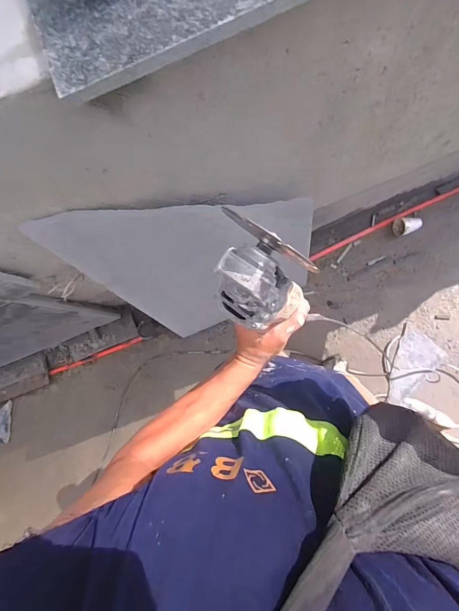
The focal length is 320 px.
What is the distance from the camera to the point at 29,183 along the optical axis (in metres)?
0.498

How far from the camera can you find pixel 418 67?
0.577 meters

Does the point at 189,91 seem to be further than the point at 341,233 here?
No

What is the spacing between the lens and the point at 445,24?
1.650 feet

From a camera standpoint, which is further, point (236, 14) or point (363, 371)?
point (363, 371)

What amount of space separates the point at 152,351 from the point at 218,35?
4.076 feet

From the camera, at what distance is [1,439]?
1.480 m

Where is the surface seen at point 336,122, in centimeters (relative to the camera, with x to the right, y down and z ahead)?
(22.0, -37.7, 65.2)

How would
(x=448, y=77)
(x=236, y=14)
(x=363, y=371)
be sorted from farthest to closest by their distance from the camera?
(x=363, y=371) → (x=448, y=77) → (x=236, y=14)

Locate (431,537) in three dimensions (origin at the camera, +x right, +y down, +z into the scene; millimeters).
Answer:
(149, 171, 233)

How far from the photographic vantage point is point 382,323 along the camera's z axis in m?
1.323

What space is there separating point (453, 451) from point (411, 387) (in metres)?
0.861

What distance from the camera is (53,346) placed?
4.695 feet

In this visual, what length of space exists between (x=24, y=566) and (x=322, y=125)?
2.503 ft

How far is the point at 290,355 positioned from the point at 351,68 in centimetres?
101.6

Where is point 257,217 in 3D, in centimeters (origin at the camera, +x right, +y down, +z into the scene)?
(6.8, -21.7, 77.5)

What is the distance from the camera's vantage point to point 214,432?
364 millimetres

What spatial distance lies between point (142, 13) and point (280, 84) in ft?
0.817

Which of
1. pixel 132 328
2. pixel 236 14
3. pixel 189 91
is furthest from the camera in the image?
pixel 132 328

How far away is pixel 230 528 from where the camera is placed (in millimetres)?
210

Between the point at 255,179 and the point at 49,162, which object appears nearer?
the point at 49,162

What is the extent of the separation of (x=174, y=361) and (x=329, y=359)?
66.3 centimetres

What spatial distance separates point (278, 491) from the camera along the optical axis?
250 millimetres
